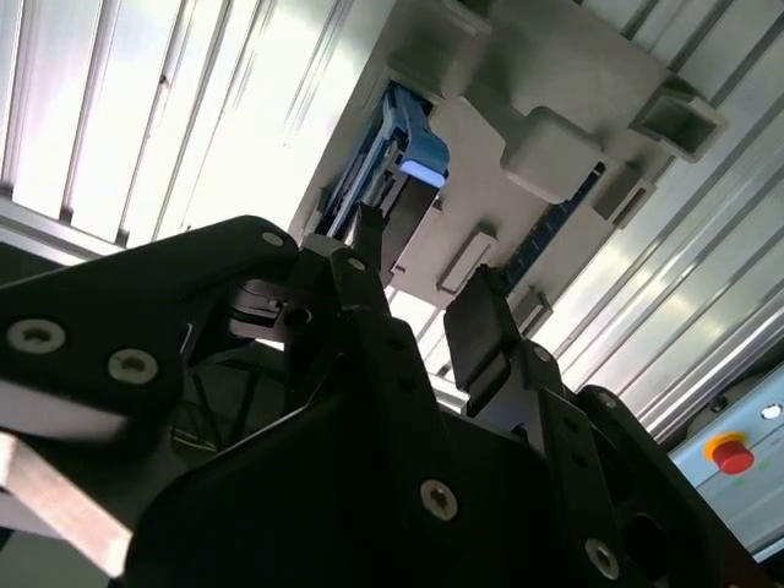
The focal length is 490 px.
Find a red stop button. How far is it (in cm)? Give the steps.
Pixel: (733, 458)
Endpoints: (720, 469), (744, 446)
Span in pixels = sqrt((744 - 720)^2 + (469 - 446)^2) = 33 px
Real span ≈ 2.8 cm
Distance = focal length * real span / span in pixels = 490 * 2.8 / 33 = 41.6 cm
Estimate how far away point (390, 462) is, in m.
0.07
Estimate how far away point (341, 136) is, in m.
0.32
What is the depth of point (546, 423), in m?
0.09
